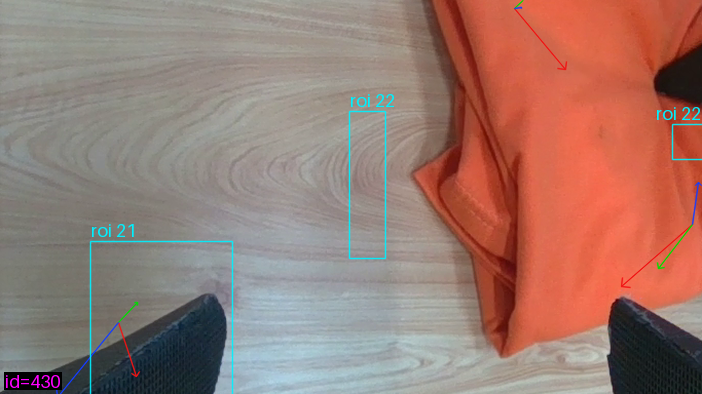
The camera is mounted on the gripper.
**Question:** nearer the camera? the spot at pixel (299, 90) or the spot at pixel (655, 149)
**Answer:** The spot at pixel (299, 90).

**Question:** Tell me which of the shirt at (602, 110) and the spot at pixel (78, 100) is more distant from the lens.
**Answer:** The shirt at (602, 110) is further.

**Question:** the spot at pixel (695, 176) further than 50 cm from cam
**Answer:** no

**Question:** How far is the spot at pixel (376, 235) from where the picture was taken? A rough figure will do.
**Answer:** That's 30 cm.

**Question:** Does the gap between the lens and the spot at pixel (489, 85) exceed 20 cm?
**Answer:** yes

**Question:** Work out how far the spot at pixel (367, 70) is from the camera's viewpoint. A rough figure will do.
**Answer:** 31 cm or so.

